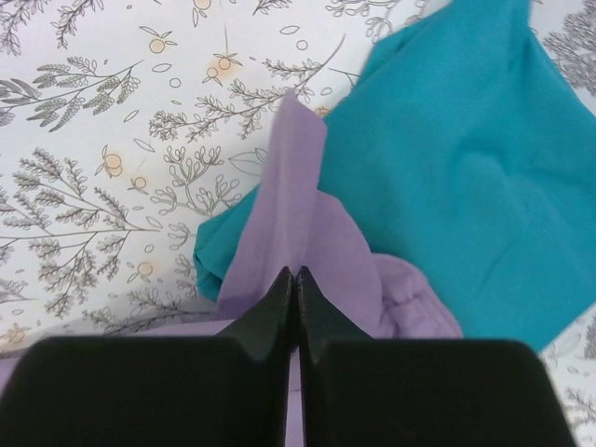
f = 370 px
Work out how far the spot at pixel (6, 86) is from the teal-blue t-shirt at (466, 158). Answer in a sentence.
A string stretched from the spot at pixel (6, 86) to the teal-blue t-shirt at (466, 158) would measure 269 millimetres.
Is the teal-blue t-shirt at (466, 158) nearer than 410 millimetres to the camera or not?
Yes
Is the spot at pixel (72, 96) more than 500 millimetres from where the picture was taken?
No
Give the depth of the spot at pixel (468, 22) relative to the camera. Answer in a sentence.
Looking through the camera, the spot at pixel (468, 22) is about 193 millimetres away.
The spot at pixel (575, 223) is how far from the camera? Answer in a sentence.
Along the camera's viewing axis, the spot at pixel (575, 223) is 224 millimetres out.
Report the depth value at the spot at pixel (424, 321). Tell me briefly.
The depth of the spot at pixel (424, 321) is 208 millimetres.
